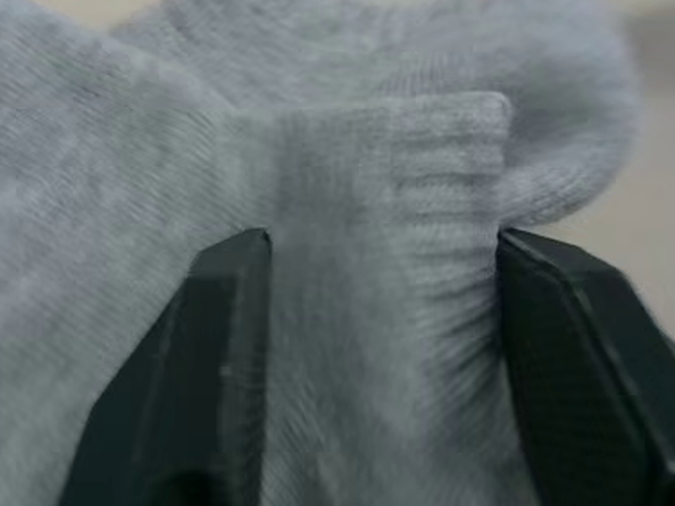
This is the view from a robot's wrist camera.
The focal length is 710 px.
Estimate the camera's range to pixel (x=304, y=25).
118 mm
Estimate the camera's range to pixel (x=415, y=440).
84 mm
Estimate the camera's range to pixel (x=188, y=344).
69 mm
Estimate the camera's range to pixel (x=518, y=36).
103 mm
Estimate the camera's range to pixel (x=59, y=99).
103 mm
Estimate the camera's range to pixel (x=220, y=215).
100 mm
